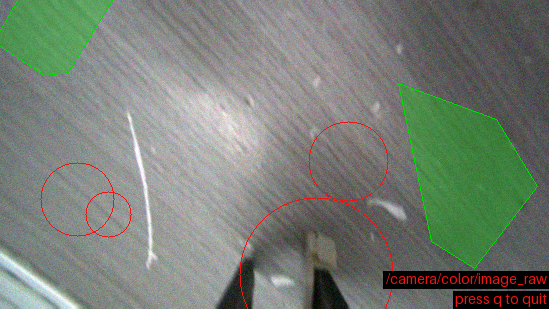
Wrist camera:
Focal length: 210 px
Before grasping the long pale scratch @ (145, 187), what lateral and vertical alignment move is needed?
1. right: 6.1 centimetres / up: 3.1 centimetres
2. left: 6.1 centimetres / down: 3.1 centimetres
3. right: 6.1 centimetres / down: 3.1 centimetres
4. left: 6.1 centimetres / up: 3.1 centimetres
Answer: 4
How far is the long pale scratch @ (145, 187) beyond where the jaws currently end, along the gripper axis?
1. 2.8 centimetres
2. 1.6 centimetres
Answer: 2
